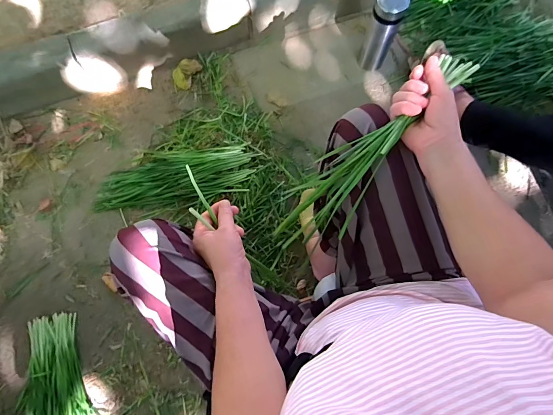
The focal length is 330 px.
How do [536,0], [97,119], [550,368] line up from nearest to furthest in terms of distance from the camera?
[550,368]
[97,119]
[536,0]

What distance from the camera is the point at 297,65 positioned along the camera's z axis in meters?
1.061

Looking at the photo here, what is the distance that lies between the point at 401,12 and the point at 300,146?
0.433 meters

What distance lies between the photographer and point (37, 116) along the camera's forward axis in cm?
102.2

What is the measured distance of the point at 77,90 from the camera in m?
1.023

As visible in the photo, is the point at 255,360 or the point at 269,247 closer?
the point at 255,360

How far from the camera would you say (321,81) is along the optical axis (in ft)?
3.437

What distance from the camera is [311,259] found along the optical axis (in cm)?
84.1

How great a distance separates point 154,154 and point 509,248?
0.889 metres

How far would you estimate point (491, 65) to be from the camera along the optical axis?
3.233 ft

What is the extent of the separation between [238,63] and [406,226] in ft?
2.743

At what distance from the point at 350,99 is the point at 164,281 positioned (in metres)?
0.817

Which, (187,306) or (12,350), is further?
(12,350)

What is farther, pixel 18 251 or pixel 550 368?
pixel 18 251

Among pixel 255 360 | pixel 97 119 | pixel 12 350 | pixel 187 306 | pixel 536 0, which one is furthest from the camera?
pixel 536 0

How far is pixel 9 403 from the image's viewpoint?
837mm

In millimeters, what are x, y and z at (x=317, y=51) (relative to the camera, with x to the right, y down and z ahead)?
(133, -506, 1082)

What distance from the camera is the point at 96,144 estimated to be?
99.9cm

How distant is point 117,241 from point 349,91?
83.5 cm

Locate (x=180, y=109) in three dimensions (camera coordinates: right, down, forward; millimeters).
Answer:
(-299, -303, 1026)

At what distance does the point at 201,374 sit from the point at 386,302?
0.264 meters

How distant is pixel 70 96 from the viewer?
1043 mm

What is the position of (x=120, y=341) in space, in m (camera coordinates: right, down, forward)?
(-0.412, 0.356, 0.856)
